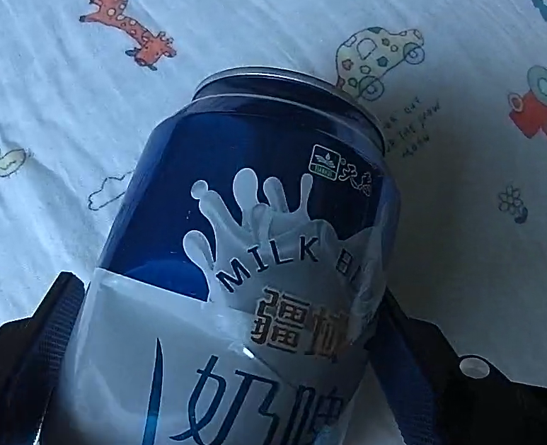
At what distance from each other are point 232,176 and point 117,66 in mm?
96

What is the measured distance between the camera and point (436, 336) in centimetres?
9.2

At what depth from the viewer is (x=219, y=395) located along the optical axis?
0.240 feet

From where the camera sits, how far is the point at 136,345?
7.6 centimetres

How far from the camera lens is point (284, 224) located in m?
0.082

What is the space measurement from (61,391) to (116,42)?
129 millimetres

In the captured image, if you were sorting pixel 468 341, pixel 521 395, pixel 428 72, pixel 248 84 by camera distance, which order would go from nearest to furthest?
pixel 521 395
pixel 248 84
pixel 468 341
pixel 428 72

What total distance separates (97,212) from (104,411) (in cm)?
7.6

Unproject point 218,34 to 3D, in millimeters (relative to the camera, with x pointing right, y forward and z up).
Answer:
(-20, 156, 72)

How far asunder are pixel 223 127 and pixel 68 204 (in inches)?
2.98

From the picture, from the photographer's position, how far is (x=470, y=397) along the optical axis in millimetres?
73

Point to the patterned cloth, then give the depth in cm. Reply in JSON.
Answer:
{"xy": [3, 47], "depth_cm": 14.5}

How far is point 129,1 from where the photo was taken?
0.156 metres

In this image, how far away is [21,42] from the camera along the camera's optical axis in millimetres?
146

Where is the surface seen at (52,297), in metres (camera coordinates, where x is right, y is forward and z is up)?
(-0.051, 0.092, -0.019)

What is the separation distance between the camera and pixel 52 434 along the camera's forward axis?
0.076 metres

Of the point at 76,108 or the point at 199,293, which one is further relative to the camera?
the point at 76,108

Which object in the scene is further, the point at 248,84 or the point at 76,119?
the point at 76,119
